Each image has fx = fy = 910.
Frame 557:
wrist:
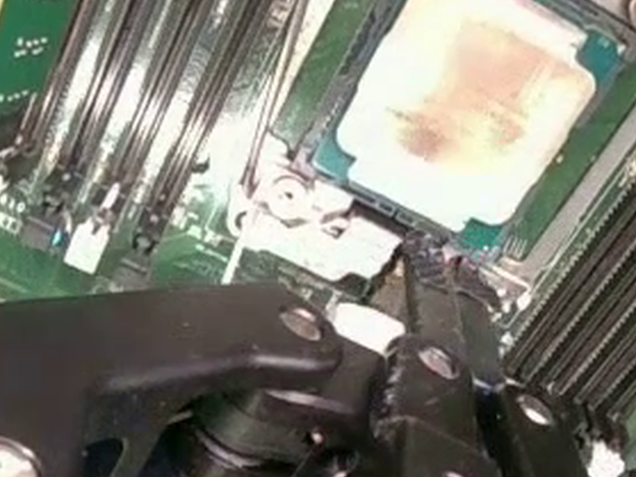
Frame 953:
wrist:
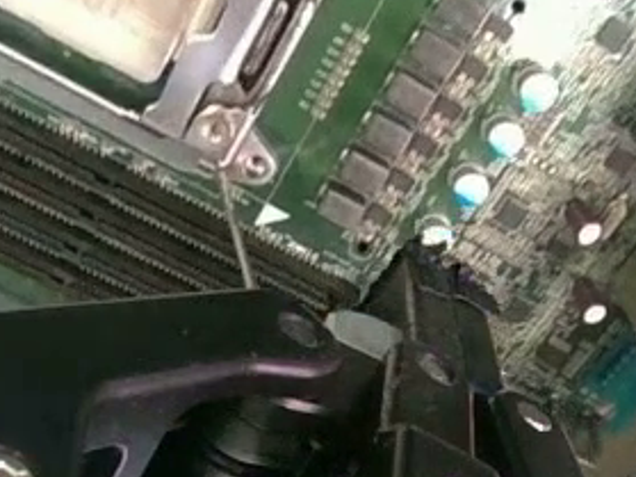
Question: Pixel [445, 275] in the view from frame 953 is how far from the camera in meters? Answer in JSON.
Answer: {"estimate_m": 0.158}

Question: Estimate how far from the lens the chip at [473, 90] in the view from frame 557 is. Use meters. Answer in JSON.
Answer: {"estimate_m": 0.187}

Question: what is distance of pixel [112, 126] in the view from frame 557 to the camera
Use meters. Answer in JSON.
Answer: {"estimate_m": 0.198}

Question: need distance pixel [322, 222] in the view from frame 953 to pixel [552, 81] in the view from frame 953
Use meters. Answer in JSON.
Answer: {"estimate_m": 0.063}

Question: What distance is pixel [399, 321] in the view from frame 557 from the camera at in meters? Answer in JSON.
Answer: {"estimate_m": 0.147}

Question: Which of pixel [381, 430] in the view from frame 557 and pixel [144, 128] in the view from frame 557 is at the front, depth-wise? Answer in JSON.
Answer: {"estimate": "pixel [381, 430] in the view from frame 557"}

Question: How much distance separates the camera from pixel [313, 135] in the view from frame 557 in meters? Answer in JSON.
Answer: {"estimate_m": 0.197}

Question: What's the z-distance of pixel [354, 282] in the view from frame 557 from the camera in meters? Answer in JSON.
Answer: {"estimate_m": 0.215}

